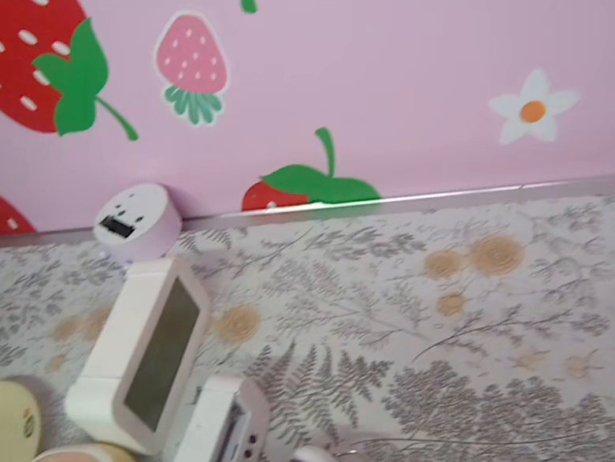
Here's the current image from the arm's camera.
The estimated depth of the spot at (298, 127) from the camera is 20 inches.
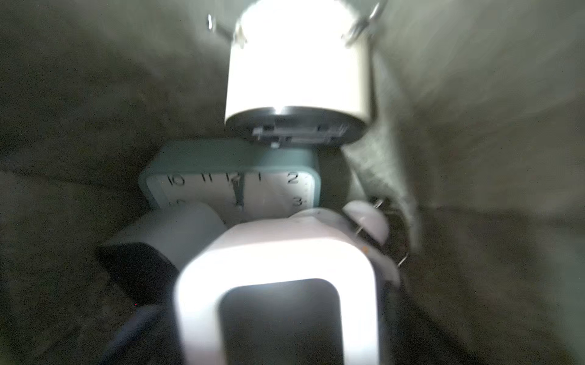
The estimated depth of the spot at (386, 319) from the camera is 3 inches.
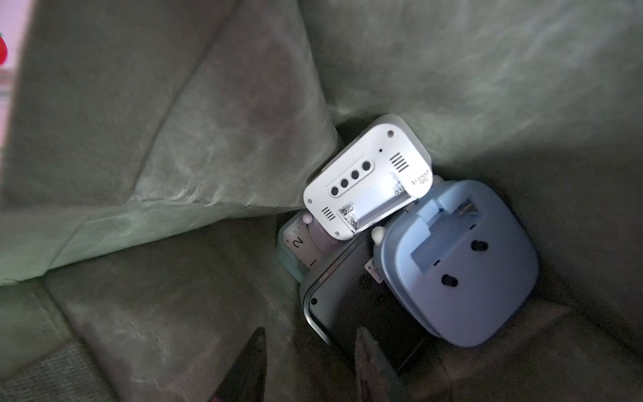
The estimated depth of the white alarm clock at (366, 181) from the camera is 7 inches.
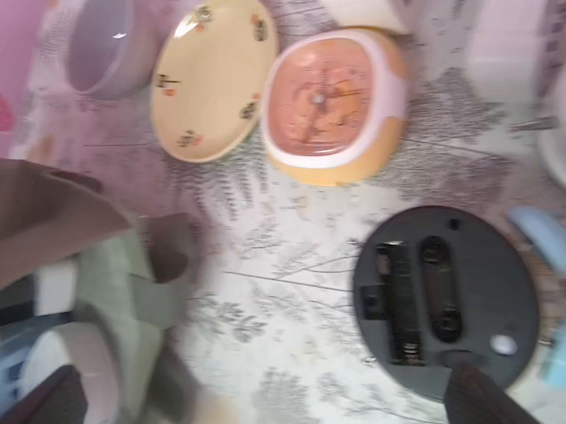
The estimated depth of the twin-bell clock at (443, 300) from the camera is 7 inches.
